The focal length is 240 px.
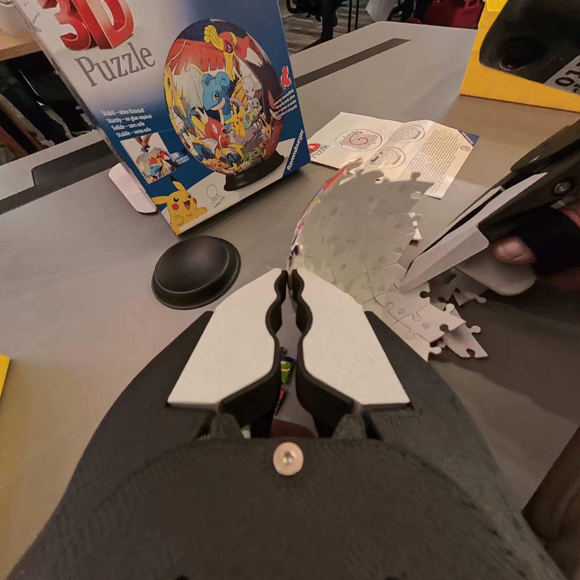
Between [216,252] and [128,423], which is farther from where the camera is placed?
[216,252]

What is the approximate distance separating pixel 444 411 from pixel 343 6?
16.205ft

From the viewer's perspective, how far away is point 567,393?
15.7 cm

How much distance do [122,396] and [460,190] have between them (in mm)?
344

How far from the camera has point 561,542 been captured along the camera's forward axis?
6.37 inches

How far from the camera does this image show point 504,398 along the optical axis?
0.159m

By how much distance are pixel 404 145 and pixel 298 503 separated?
39.4 cm

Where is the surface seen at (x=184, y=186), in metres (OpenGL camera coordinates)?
(-0.107, 0.104, -0.245)

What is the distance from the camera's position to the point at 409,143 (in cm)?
32.5

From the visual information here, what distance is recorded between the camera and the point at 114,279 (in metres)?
0.255

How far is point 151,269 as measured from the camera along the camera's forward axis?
0.844 feet

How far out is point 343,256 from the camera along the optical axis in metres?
0.173

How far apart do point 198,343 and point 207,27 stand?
0.269 metres

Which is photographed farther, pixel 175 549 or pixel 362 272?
pixel 362 272

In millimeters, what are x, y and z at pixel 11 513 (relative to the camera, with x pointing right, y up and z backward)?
(-175, -141, -153)

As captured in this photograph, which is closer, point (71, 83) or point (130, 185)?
point (71, 83)

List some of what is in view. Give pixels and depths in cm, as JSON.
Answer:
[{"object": "half-built puzzle ball shell", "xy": [354, 238], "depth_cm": 17.0}, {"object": "black stand", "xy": [196, 271], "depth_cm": 23.2}, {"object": "grey table", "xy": [78, 282], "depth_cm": 25.9}]

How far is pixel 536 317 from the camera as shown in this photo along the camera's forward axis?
0.185 meters
